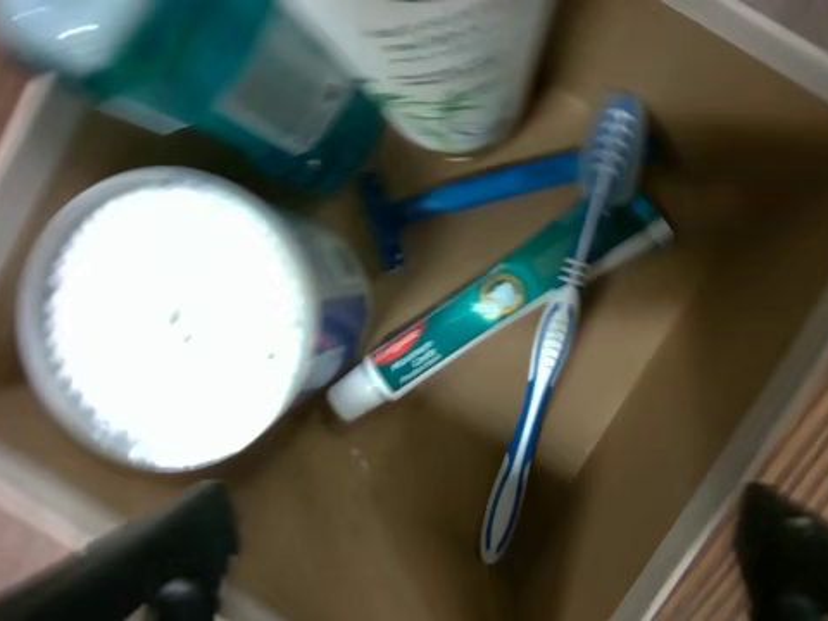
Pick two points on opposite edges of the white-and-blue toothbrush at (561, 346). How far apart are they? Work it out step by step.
True size ≈ 18.0 cm
Edges: (508, 545), (629, 95)
Size in the image = √((629 - 508)² + (545 - 95)²) = 466 px
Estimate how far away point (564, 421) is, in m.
0.23
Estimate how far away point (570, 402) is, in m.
0.23
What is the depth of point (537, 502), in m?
0.23
